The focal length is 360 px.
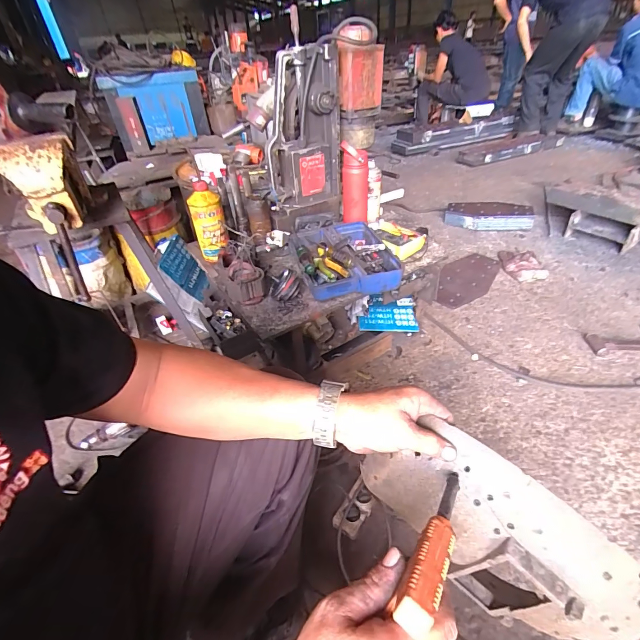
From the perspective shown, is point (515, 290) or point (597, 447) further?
point (515, 290)

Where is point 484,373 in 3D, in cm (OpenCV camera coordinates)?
(49.2, 15.8, 105.3)

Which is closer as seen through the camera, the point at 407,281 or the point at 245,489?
the point at 245,489

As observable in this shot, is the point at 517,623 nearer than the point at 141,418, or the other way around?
the point at 141,418

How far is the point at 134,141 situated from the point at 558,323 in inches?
80.63

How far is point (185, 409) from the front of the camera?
15.33 inches

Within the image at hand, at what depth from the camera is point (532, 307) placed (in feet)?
4.18

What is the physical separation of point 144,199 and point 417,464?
1.49m

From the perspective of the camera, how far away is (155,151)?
182.8 centimetres

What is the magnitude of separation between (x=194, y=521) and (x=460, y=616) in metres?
0.54

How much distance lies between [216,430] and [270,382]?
0.257ft

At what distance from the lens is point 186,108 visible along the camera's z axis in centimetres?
230.1

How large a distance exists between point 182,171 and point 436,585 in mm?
1494

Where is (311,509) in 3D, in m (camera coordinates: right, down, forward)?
(-0.018, 0.398, 0.762)

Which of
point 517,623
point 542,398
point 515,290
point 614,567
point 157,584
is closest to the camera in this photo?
point 614,567

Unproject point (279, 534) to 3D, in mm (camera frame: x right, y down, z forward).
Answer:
(-53, 285, 484)

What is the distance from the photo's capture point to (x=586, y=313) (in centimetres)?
124.5

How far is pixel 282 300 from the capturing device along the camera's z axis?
87.0 centimetres

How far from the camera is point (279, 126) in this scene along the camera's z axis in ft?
3.32

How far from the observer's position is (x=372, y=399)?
0.38m

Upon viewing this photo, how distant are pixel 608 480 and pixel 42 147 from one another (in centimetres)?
137.3

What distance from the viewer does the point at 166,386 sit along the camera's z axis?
39.0 centimetres

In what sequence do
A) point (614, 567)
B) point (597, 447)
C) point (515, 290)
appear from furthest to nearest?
1. point (515, 290)
2. point (597, 447)
3. point (614, 567)
